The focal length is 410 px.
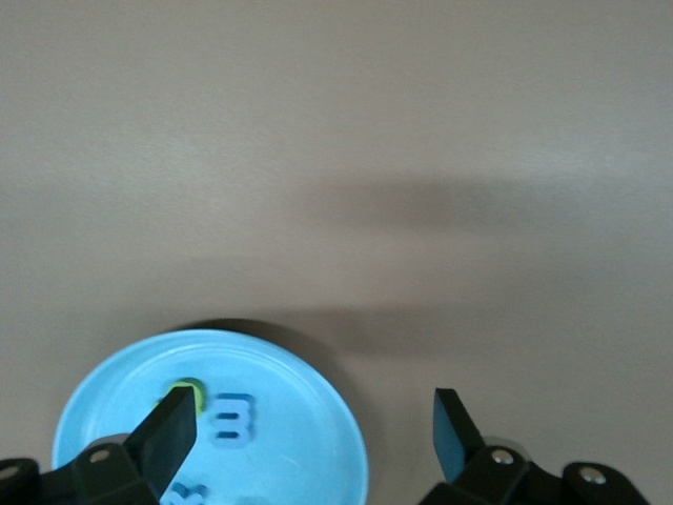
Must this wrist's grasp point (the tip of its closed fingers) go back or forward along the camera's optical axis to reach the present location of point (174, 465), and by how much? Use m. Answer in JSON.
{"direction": "back", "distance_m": 0.032}

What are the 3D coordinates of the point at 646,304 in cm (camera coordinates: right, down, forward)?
(20.7, 3.2, 27.3)

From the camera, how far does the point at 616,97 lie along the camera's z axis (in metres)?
0.250

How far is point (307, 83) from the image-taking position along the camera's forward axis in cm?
24.5

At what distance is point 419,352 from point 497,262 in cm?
7.9

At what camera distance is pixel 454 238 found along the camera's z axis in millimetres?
263

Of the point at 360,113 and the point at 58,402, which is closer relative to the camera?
the point at 360,113

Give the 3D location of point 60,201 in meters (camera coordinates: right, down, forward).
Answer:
(-0.176, -0.035, 0.254)

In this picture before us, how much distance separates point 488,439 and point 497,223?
0.151 meters

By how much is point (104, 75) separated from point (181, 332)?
6.33 inches

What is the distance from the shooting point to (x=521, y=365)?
10.95 inches

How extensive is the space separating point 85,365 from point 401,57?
0.285 m

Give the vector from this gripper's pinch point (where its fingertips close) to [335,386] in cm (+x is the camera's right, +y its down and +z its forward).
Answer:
(0.8, 2.6, 11.4)

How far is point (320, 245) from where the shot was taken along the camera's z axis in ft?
0.858

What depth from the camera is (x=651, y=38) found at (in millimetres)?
245

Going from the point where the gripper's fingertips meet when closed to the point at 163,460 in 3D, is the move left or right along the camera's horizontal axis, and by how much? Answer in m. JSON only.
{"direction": "left", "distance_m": 0.044}

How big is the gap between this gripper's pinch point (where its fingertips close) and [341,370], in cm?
11.3

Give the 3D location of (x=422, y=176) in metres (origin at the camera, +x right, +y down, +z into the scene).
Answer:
(0.052, -0.051, 0.256)

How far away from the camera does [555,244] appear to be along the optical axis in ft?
0.868

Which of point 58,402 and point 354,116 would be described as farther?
point 58,402

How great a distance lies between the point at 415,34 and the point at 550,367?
235mm

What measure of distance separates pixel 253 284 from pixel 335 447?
12.4 cm

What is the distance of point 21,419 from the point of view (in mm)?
277

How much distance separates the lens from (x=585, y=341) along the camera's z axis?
27.6 centimetres
